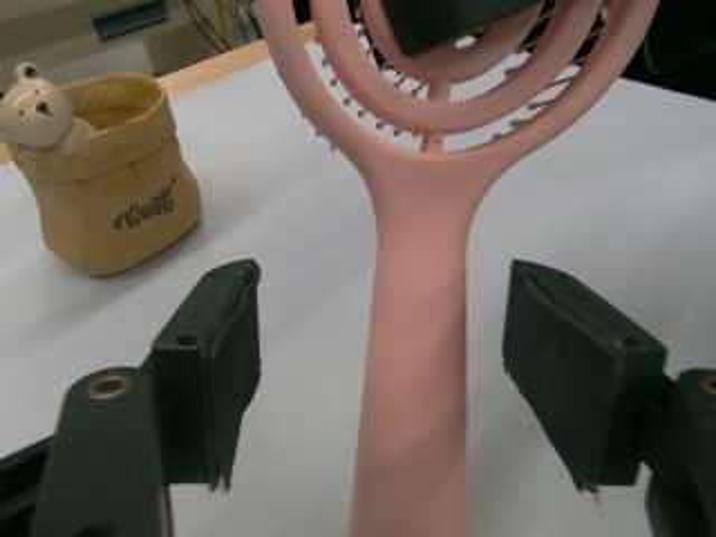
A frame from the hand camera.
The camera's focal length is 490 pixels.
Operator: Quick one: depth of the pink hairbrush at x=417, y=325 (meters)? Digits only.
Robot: 0.105
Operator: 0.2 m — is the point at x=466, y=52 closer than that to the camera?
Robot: Yes
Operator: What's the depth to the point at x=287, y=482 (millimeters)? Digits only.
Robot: 177
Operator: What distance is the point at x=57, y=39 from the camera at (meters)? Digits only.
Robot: 1.230
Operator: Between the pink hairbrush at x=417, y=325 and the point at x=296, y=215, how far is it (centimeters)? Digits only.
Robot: 19.4
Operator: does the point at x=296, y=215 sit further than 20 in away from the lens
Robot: No
